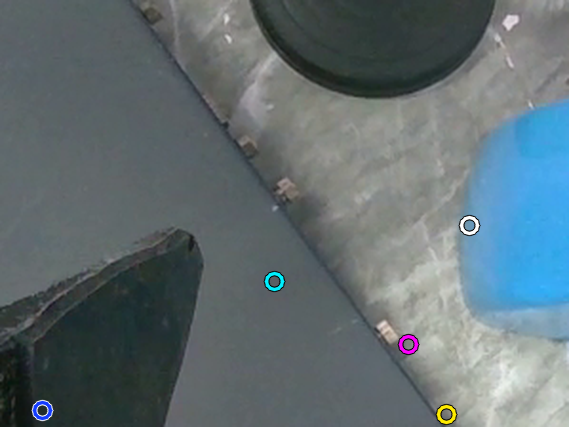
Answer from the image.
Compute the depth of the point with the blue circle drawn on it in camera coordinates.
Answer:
Roughly 10.3 cm
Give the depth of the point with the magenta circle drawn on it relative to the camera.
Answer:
Roughly 34.4 cm
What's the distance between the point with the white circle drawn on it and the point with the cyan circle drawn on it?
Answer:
Roughly 8.6 cm
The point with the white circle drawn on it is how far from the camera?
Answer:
Roughly 33.5 cm
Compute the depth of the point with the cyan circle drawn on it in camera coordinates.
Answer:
Roughly 30.6 cm
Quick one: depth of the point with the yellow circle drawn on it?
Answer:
Roughly 34.0 cm
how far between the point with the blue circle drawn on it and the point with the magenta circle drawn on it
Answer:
Roughly 25.5 cm
